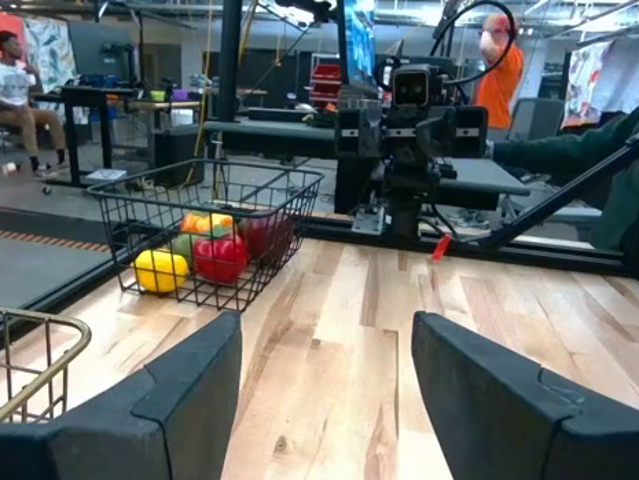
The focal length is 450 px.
> How far should the jaws open to grab the red pepper at pixel [219, 252]? Measure in mm.
~66 millimetres
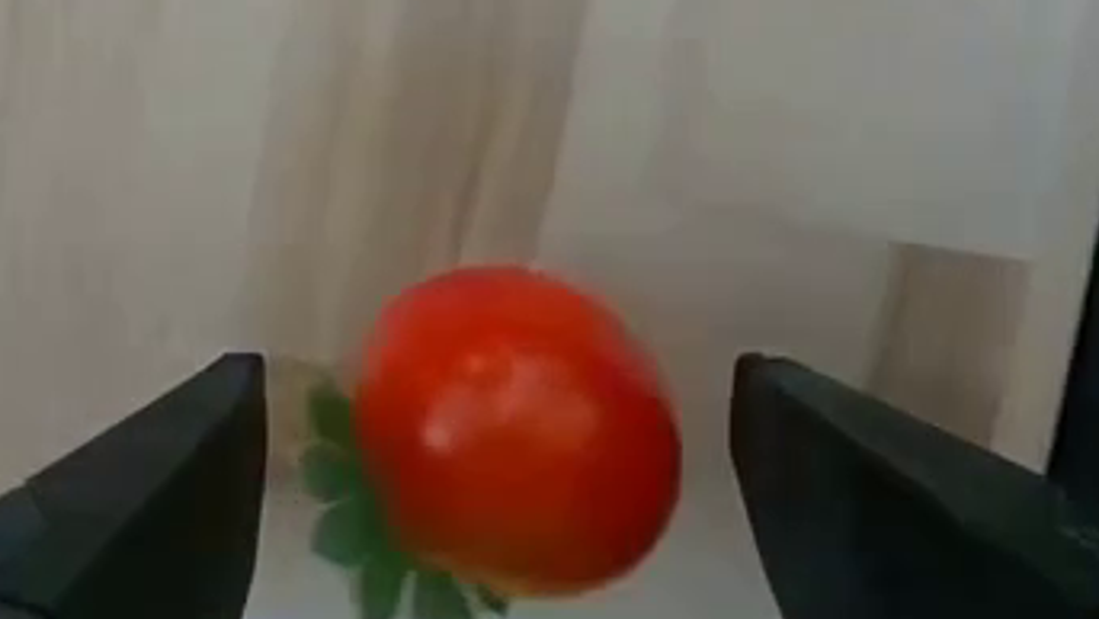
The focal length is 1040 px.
> How far should the jaws open to grab the red tomato at pixel [517, 428]? Measure in mm.
~28 millimetres
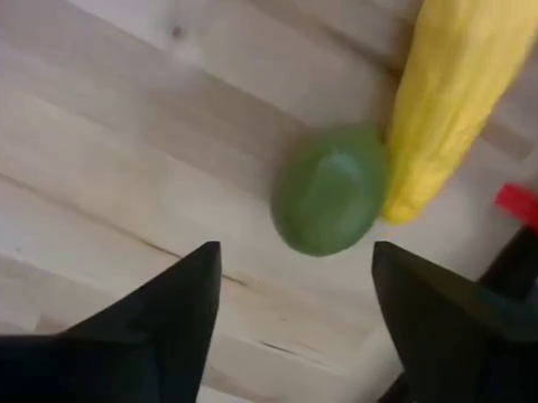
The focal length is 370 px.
> How far should the jaws open to grab the bumpy green lime at pixel [330, 191]? Measure in mm.
~55 millimetres
